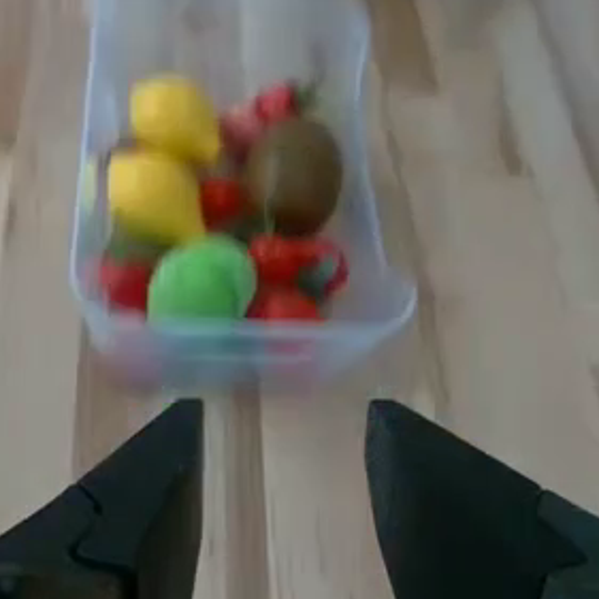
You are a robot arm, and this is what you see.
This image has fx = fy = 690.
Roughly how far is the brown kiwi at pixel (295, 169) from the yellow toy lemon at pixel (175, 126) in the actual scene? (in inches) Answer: 2.6
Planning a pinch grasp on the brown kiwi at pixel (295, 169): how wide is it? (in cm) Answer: 5.0
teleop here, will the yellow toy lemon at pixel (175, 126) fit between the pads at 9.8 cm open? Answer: Yep
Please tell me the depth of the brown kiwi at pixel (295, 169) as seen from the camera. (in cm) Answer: 33.9
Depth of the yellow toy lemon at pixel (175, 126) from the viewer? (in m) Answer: 0.351
